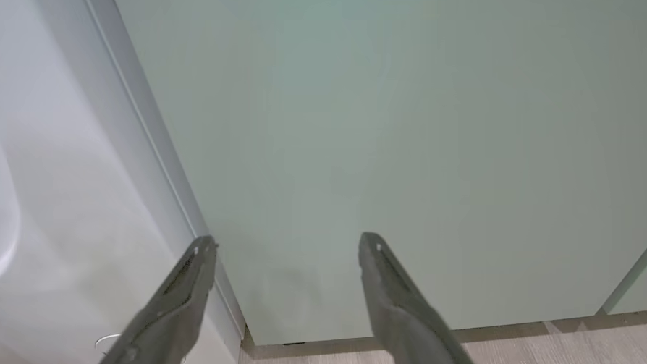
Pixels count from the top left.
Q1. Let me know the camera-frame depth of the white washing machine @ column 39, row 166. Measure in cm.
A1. approximately 22.1 centimetres

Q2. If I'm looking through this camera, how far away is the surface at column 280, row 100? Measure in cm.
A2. approximately 21.5 centimetres

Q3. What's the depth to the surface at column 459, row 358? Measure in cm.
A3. approximately 6.4 centimetres

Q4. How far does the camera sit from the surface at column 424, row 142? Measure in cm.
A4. approximately 24.7 centimetres

